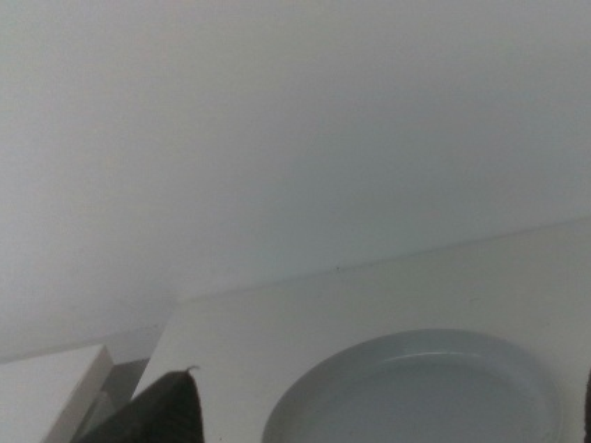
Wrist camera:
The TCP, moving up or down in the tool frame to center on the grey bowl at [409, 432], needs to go 0.181 m down.
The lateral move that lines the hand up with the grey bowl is 0.019 m to the right.
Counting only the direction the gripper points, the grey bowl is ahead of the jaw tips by 0.236 m.
